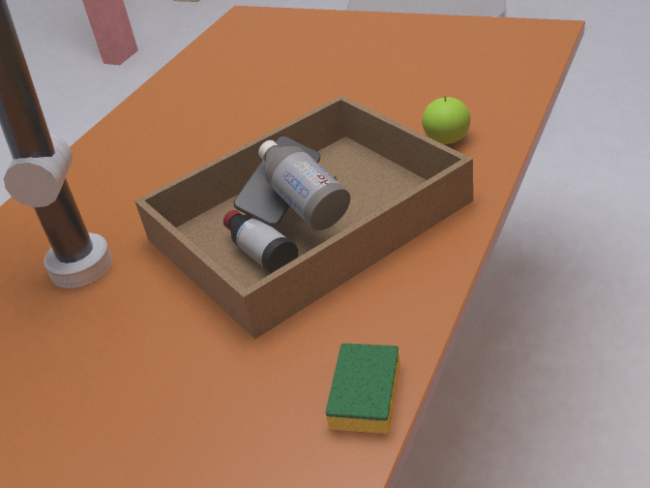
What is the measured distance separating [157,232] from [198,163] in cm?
25.2

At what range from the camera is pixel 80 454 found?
2.934ft

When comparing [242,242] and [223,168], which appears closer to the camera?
[242,242]

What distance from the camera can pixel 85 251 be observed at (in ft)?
3.694

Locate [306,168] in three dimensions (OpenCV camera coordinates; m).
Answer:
(-0.026, -0.102, 1.061)

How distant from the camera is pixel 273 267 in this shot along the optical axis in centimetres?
107.1

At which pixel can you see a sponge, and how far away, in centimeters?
[364, 388], 87.7 centimeters

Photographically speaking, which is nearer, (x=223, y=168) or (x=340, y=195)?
(x=340, y=195)

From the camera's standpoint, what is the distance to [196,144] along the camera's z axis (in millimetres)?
1406

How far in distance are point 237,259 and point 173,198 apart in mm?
148

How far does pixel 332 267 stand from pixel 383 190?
229mm

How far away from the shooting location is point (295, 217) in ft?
3.905

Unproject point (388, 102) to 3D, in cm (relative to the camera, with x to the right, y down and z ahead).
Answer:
(11.6, -26.0, 143.2)

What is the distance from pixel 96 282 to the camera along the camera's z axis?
113.7cm

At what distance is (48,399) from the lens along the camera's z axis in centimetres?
96.8

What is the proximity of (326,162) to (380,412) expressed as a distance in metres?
0.555

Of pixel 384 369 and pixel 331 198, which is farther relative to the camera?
pixel 331 198

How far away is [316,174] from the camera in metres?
1.054

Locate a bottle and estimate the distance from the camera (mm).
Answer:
(305, 185), 1047 mm
